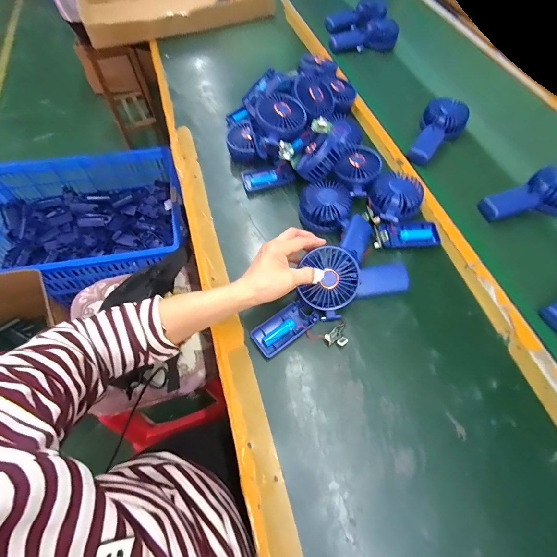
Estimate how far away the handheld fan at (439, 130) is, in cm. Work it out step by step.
Edges: (450, 98), (423, 165)
Actual span: about 14.6 cm
Apparent span = sqrt((450 - 423)^2 + (165 - 98)^2) = 72 px
Focal length: about 310 px
Depth = focal length * actual span / apparent span = 310 * 14.6 / 72 = 62.9 cm
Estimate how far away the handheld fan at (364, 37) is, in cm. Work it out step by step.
Edges: (329, 37), (398, 34)
Actual span: about 18.2 cm
Apparent span = sqrt((398 - 329)^2 + (37 - 34)^2) = 69 px
Depth = focal length * actual span / apparent span = 310 * 18.2 / 69 = 81.8 cm
